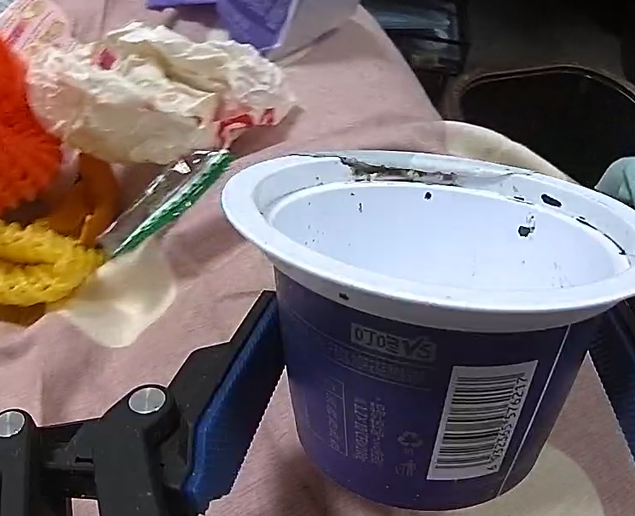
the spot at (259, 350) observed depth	10 centimetres
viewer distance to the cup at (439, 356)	8 centimetres
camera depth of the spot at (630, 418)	8 centimetres
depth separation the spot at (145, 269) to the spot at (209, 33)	9 centimetres
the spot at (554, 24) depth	191 centimetres
